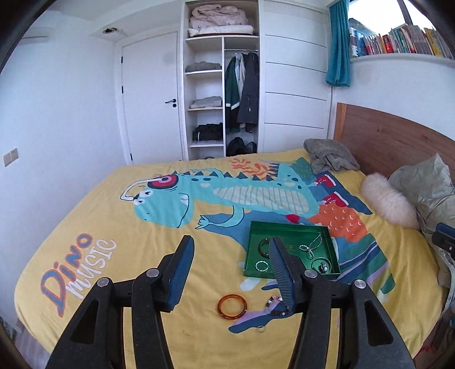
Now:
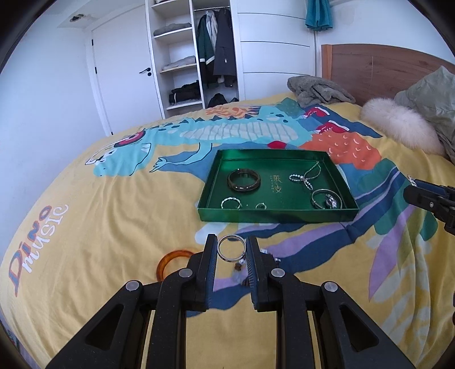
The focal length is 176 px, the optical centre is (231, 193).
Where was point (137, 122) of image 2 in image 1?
[157, 153]
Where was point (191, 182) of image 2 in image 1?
[233, 245]
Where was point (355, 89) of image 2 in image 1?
[361, 151]
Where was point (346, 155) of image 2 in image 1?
[341, 230]
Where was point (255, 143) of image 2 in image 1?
[277, 213]
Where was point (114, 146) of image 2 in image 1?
[148, 186]
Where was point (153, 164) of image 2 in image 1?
[197, 221]
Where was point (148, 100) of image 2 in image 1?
[170, 131]
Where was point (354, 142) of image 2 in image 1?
[349, 218]
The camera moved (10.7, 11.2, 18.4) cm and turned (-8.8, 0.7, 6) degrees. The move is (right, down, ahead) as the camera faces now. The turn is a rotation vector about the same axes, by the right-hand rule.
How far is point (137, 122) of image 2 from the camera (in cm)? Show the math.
In image 1: (157, 153)
Lens distortion: too large to triangulate
Depth by eye ~ 193.7 cm
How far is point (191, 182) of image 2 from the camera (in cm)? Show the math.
In image 1: (233, 245)
Lens distortion: small
With the camera's turn undone = (233, 245) rotated by (8.8, -0.7, -6) degrees = (235, 216)
Disparity in x = 235 - 191 = 44 px
Pixels from centre = 235 - 231 = 4 px
Depth = (focal length * move right - pixels from centre * move ahead) / disparity = (176 * 10.7 - 4 * 18.4) / 44 = (1883.2 - 73.6) / 44 = 1809.6 / 44 = 41.1 cm
